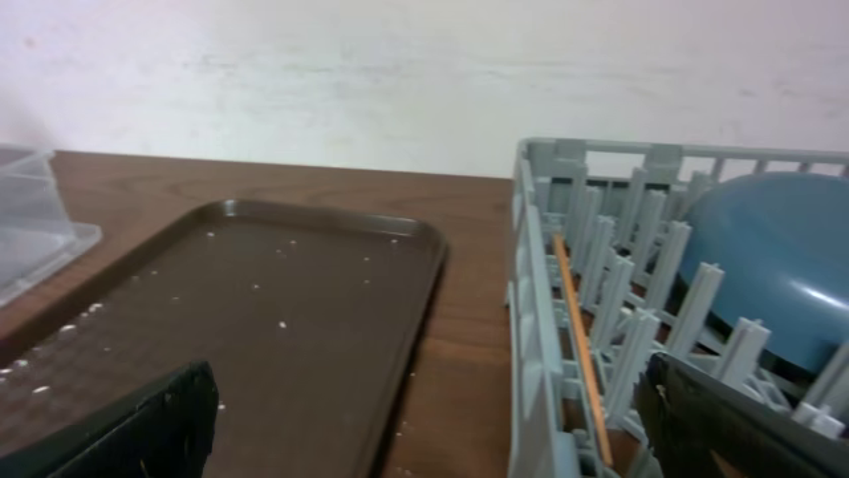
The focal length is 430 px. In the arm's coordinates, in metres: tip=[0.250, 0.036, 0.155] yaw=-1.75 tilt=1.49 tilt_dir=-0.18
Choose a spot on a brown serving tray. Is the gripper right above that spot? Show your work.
Brown serving tray: pixel (275, 290)
Going straight down, the gripper lands: below the picture
Offset right in the picture ≈ -0.138 m
Offset up in the picture ≈ 0.249 m
Picture right, in the arm's axes = (cos(yaw), sin(yaw)) = (cos(-1.75), sin(-1.75)) = (-0.178, -0.984)
Picture up, in the arm's axes = (-sin(yaw), cos(yaw)) = (0.984, -0.178)
Move = offset right × picture right + offset up × picture up = -0.138 × (-0.178, -0.984) + 0.249 × (0.984, -0.178) = (0.270, 0.091) m
Target = tip + move = (0.250, 0.036) + (0.270, 0.091) = (0.520, 0.127) m
Length of the move = √(0.270² + 0.091²) = 0.285 m
Lined up (within 0.02 m)? 0.285 ≥ 0.02, so no
